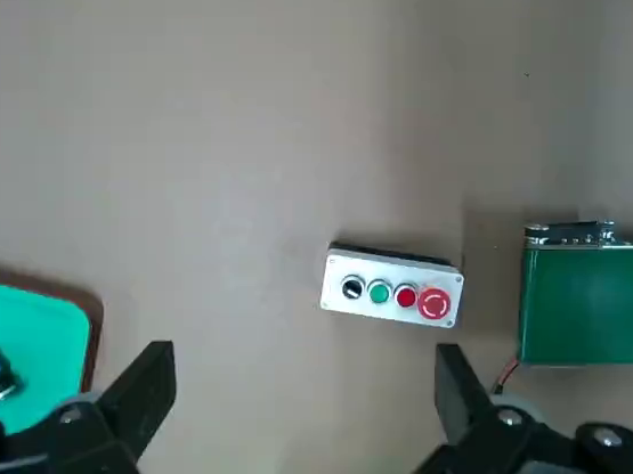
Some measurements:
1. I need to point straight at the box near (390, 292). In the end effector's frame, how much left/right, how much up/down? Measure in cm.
right: 7.4 centimetres; down: 10.1 centimetres
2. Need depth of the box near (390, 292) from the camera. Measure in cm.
53.8 centimetres
